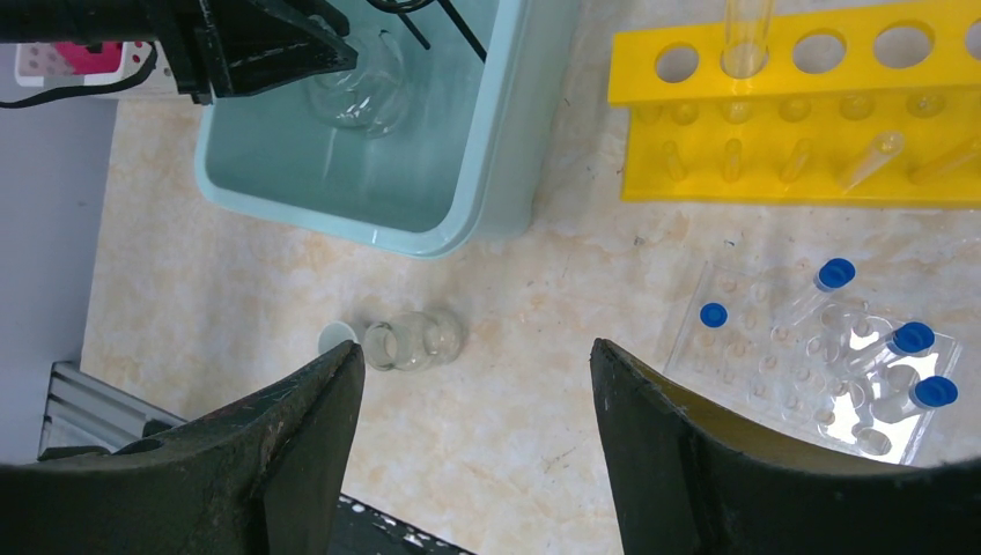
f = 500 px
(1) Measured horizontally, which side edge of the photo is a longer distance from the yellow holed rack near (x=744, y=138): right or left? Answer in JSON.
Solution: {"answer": "left"}
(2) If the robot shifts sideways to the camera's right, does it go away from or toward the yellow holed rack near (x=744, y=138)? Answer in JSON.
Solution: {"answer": "toward"}
